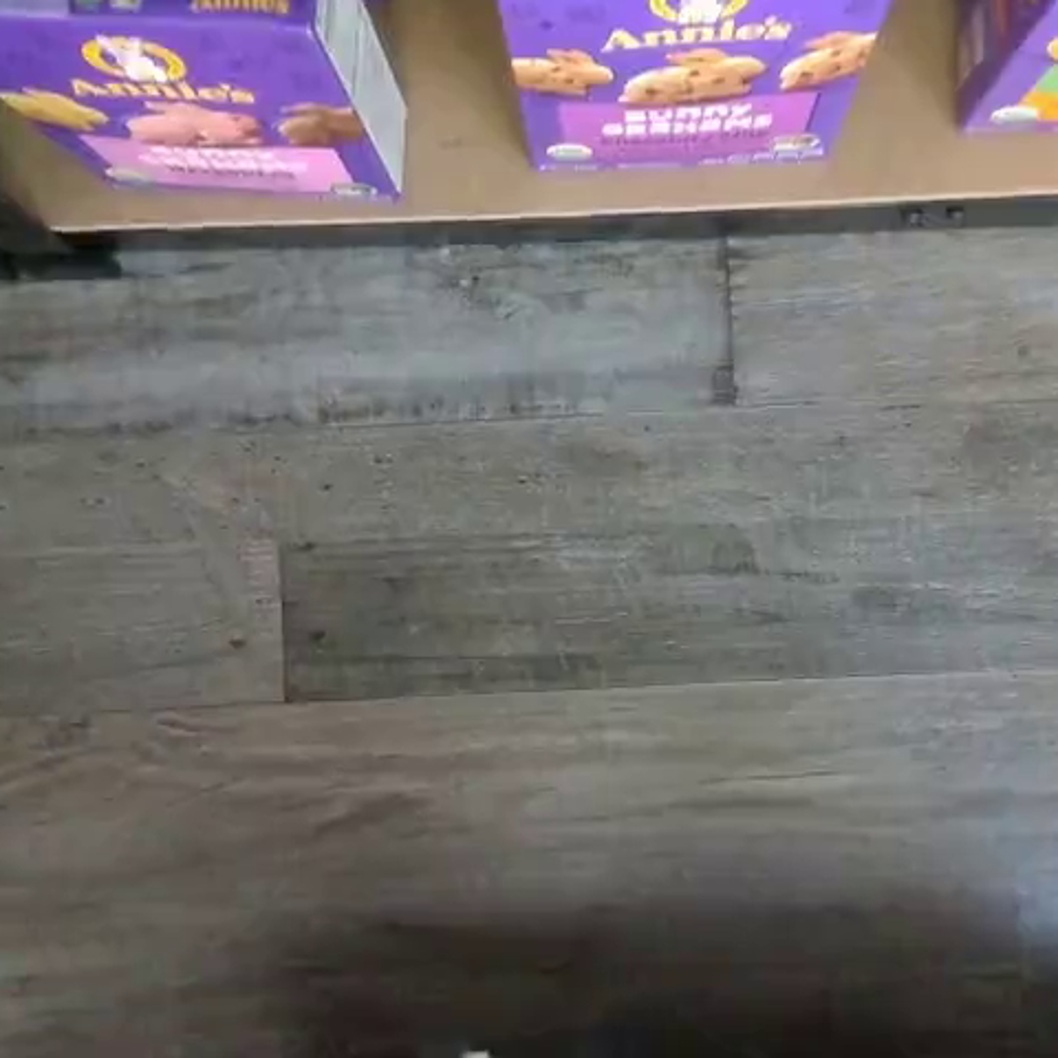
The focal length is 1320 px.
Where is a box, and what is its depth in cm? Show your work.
Position in the image: (627, 82)
Edges: (516, 84), (856, 84)
Size in pixels = 856 - 516 = 340 px
Physical size: about 13.6 cm
Depth = focal length * physical size / size in pixels = 1320 * 13.6 / 340 = 52.8 cm
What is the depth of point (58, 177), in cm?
63.4
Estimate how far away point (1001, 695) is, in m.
0.67
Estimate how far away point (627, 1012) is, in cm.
66.8
